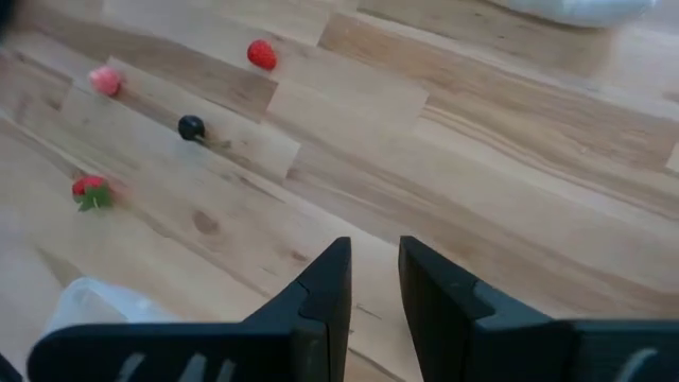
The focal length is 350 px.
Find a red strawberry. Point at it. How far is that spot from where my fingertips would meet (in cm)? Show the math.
Where the fingertips would meet: pixel (380, 251), depth ≈ 10.9 cm
Red strawberry: pixel (260, 51), depth ≈ 32.4 cm
Ahead = object depth − fingertip depth = 32.4 − 10.9 = 21.5 cm
Right of the fingertips ≈ -9.2 cm
Down from the fingertips ≈ -15.2 cm
Straight-line distance = √(ahead² + right² + down²) = √(21.5² + (-9.2)² + (-15.2)²) = 27.9 cm
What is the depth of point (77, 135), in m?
0.405
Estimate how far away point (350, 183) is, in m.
0.299
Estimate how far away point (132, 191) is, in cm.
36.9
